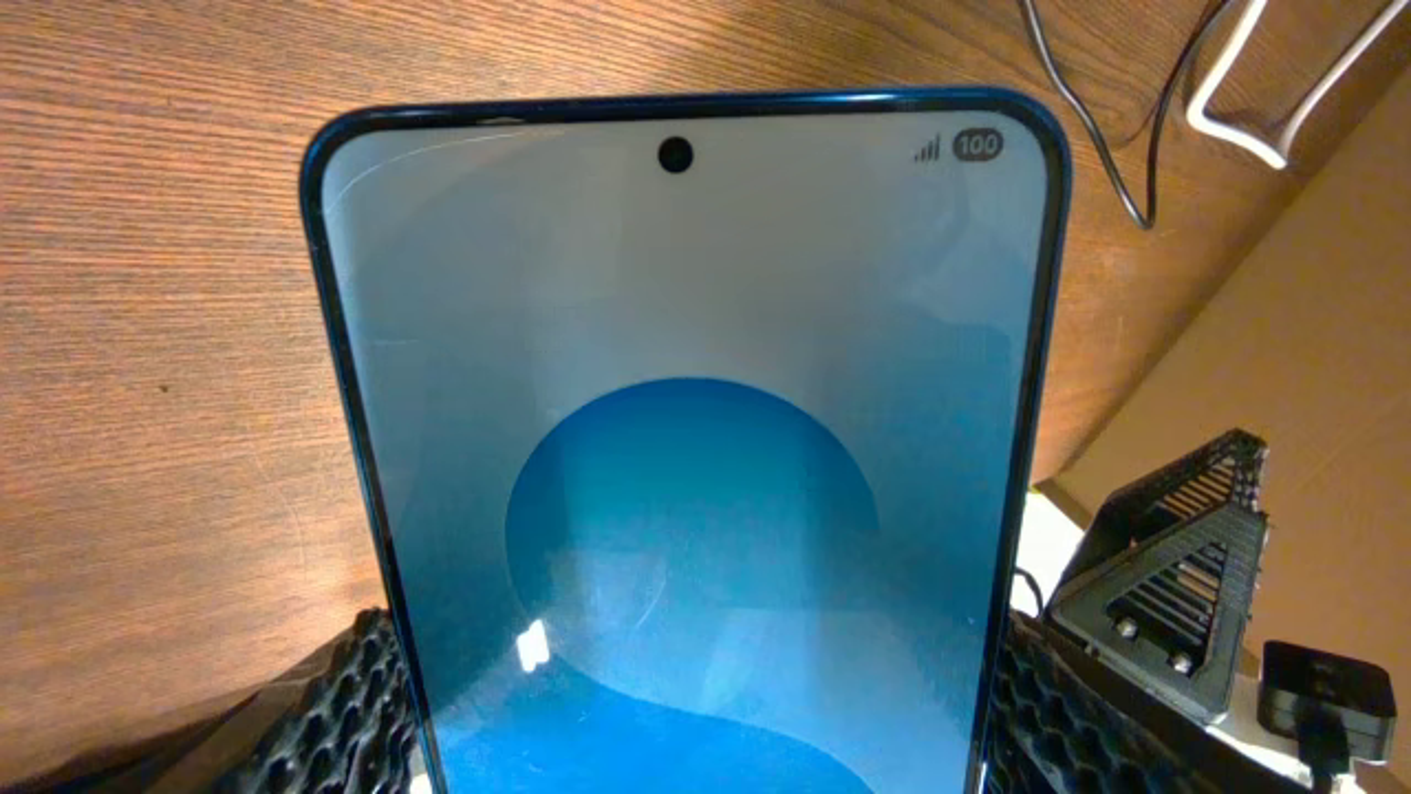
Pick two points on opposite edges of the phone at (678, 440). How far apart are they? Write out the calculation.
True size ~ 7.7 cm
Endpoints: (353, 440), (1032, 440)
Size in pixels = 1032 - 353 = 679 px
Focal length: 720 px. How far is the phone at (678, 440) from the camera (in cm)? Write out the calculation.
Depth = focal length * true size / size in pixels = 720 * 7.7 / 679 = 8.2 cm
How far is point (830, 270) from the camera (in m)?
0.073
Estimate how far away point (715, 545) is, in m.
0.085
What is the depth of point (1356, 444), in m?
0.665
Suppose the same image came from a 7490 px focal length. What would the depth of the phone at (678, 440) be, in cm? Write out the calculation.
Depth = focal length * true size / size in pixels = 7490 * 7.7 / 679 = 84.9 cm
